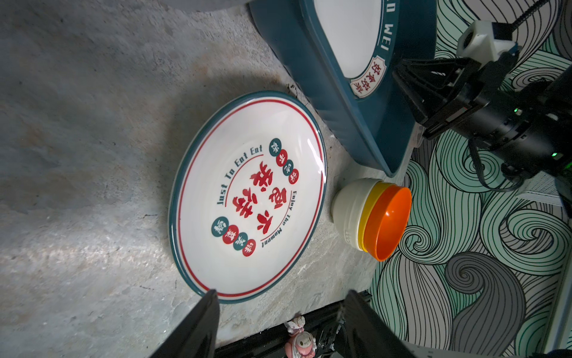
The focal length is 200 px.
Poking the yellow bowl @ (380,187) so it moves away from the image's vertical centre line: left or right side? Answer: Left
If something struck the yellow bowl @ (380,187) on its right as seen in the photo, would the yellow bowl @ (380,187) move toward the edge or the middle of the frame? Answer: The middle
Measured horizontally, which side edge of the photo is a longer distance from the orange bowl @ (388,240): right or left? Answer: Left
